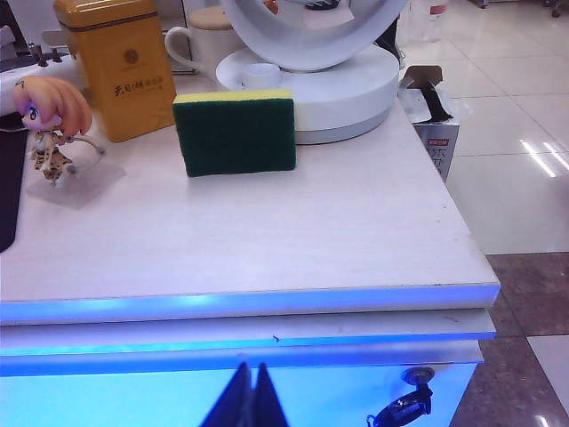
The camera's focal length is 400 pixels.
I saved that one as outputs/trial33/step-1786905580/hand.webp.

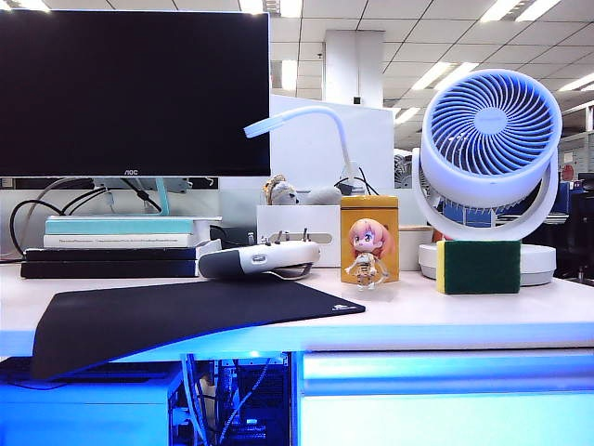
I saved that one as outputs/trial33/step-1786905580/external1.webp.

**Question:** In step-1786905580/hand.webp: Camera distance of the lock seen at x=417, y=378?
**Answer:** About 29.5 cm.

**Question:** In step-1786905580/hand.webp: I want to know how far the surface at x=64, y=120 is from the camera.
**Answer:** Somewhere near 32.2 cm.

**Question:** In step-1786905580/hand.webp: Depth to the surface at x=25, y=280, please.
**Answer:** The depth is 28.2 cm.

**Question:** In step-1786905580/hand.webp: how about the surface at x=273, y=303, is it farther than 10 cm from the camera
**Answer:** yes

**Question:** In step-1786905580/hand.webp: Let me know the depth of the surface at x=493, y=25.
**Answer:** Its depth is about 334.6 cm.

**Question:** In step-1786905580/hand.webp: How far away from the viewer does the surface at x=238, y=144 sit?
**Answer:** The camera is 35.8 cm from the surface at x=238, y=144.

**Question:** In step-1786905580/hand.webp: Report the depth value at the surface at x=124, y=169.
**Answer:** About 39.1 cm.

